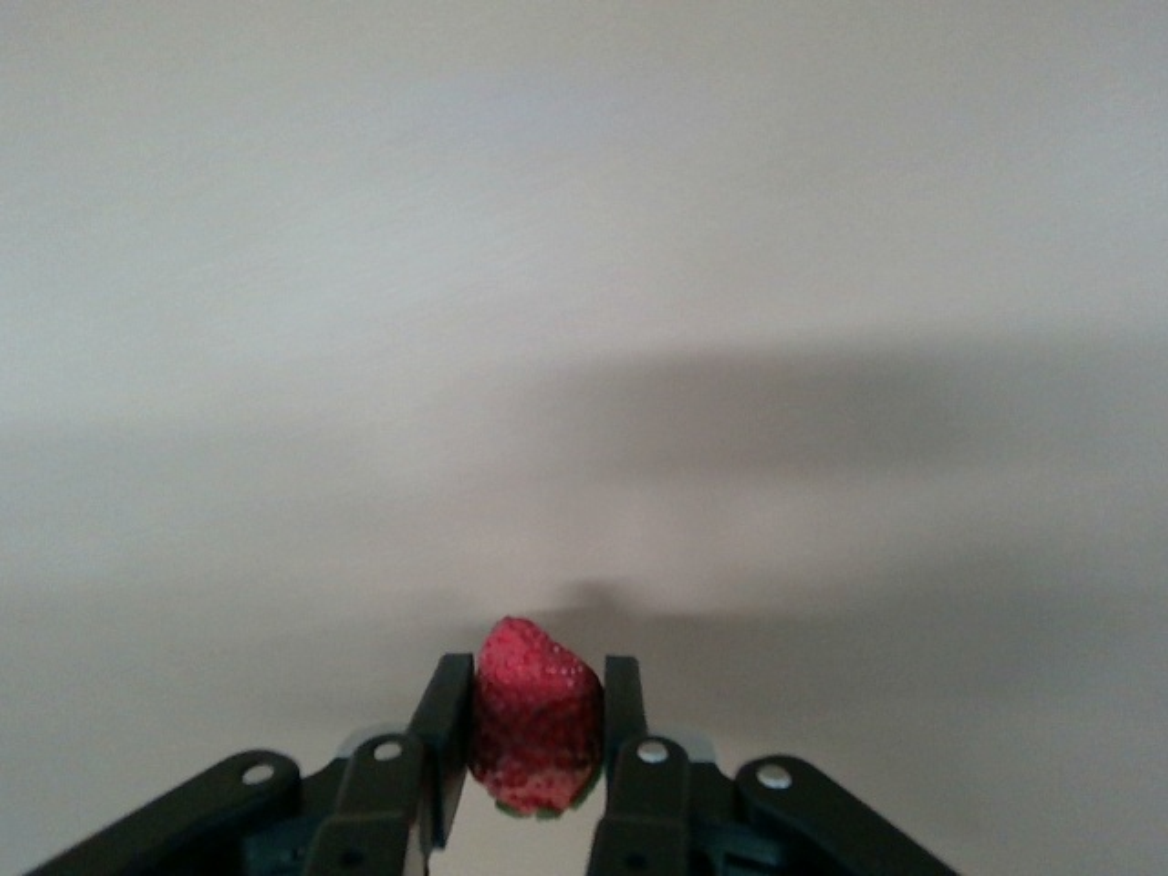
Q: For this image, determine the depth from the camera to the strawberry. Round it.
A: approx. 13 cm
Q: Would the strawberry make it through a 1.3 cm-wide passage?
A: no
